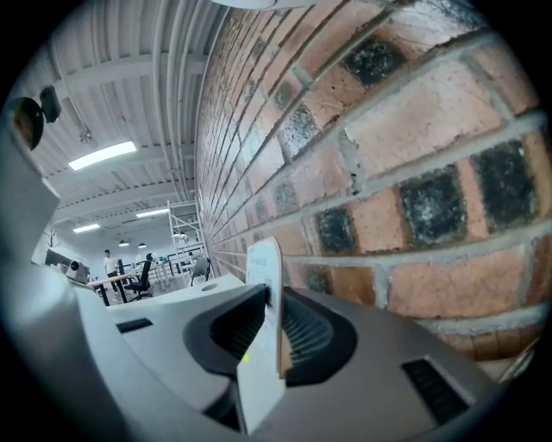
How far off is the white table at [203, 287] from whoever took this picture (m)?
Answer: 0.380 m, roughly.
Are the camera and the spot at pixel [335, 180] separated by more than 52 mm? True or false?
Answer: true
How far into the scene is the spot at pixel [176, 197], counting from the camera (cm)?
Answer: That's 343.1 cm.
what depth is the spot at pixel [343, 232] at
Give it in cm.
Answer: Approximately 11.4 cm.
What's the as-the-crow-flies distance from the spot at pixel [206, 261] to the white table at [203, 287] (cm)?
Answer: I get 95.8 cm.
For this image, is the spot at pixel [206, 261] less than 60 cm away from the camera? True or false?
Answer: false
